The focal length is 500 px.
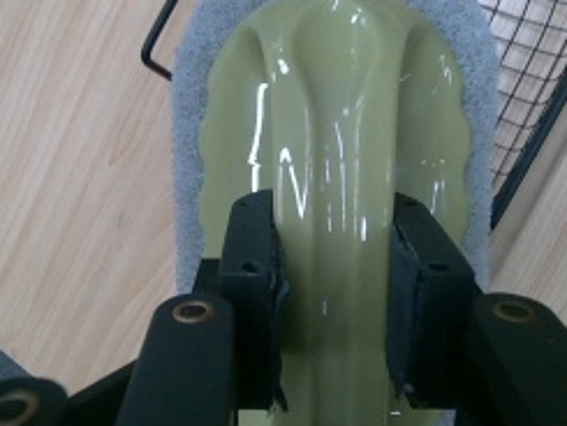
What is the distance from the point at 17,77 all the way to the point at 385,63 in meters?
0.367

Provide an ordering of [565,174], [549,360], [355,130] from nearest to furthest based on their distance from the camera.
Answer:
[549,360] → [355,130] → [565,174]

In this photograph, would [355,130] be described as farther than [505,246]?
No

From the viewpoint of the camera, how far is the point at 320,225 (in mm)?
88

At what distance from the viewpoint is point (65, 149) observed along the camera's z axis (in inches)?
14.02

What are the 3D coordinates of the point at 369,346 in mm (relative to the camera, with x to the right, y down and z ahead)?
(15, 23, 89)

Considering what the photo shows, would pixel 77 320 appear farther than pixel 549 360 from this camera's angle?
Yes

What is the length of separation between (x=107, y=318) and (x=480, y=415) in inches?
12.21

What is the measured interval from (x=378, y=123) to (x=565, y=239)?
21.1 cm

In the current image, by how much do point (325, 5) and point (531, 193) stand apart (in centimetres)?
21.0

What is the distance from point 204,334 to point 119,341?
0.296m

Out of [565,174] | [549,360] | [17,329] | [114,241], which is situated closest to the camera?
[549,360]

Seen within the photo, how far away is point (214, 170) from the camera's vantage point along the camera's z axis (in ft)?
0.372

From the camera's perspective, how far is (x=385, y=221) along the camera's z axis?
88mm

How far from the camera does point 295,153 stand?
0.089m

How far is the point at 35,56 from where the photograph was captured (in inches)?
14.43

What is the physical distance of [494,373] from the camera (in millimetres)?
64

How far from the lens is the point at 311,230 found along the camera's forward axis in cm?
8.8

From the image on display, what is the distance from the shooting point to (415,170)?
10.8cm

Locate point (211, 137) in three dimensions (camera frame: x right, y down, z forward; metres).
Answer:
(-0.016, -0.017, 0.112)

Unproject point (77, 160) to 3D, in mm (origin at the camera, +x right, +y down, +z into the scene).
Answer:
(-146, -37, 352)

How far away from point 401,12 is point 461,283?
0.052 m
